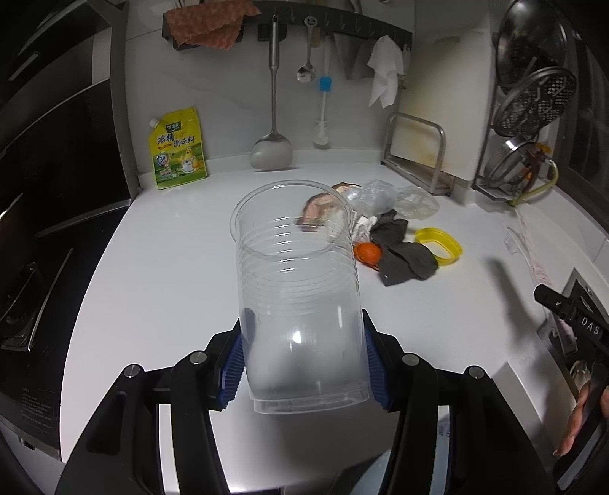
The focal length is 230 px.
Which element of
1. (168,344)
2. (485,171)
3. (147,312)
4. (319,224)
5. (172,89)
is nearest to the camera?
(319,224)

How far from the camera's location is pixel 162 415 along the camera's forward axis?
13.1 cm

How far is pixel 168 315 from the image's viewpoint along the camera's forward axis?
0.693 ft

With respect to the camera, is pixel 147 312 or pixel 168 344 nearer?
pixel 168 344

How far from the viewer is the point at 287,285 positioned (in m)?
0.09

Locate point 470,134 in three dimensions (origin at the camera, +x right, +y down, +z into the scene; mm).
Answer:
(335, -243, 337)

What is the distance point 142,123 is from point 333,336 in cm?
58.9

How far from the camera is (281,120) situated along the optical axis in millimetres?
492

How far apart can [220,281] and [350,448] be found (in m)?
0.22

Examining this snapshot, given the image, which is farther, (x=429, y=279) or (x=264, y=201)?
(x=429, y=279)

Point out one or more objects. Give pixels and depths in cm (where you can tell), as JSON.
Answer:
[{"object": "metal rack", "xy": [414, 152], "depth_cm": 49.6}, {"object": "dark grey rag", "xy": [403, 255], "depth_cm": 24.9}, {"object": "orange scrap", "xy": [367, 253], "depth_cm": 27.1}, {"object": "yellow lid ring", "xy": [441, 240]}]

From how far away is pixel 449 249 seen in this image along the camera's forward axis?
0.31m

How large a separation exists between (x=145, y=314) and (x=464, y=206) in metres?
0.65

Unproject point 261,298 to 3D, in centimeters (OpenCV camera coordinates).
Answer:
(-1.6, 1.6, 8.7)

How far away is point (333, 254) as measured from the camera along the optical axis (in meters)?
0.09

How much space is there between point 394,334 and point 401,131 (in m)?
0.54

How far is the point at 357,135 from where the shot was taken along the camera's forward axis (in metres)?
0.57

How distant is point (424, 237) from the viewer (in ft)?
1.08
